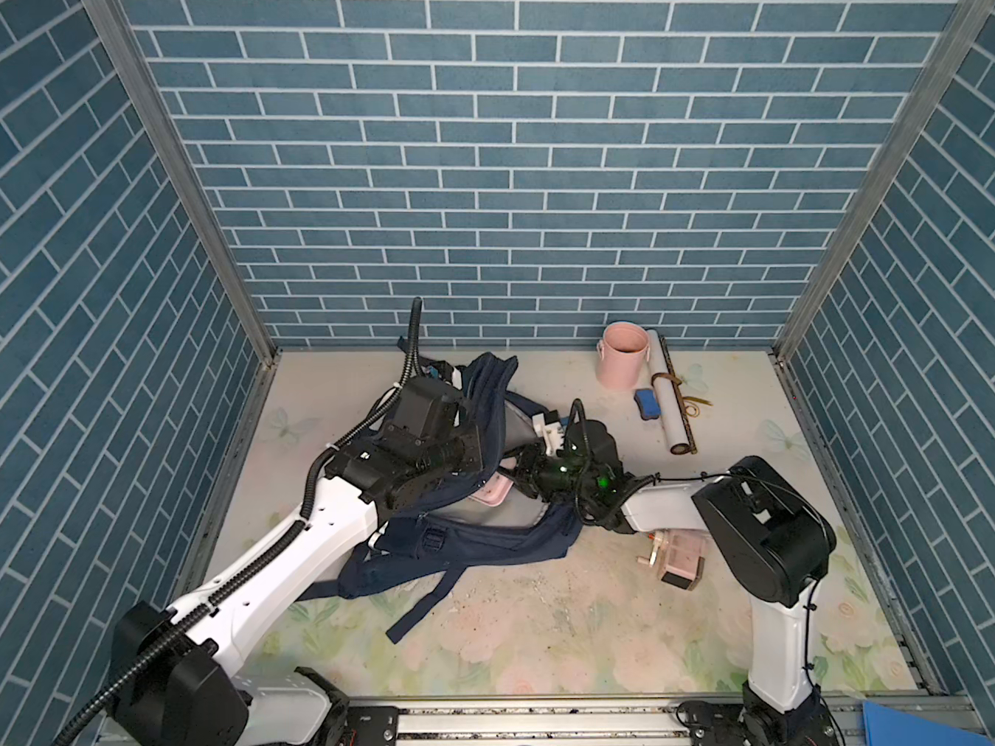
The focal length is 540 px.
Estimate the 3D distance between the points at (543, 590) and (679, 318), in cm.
67.8
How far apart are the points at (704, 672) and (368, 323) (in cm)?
93.0
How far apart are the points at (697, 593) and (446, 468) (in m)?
0.50
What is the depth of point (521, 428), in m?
1.01
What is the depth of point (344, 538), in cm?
51.3
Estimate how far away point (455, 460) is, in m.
0.69
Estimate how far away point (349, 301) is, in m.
1.17
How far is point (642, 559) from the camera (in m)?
0.92
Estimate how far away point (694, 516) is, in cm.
61.6
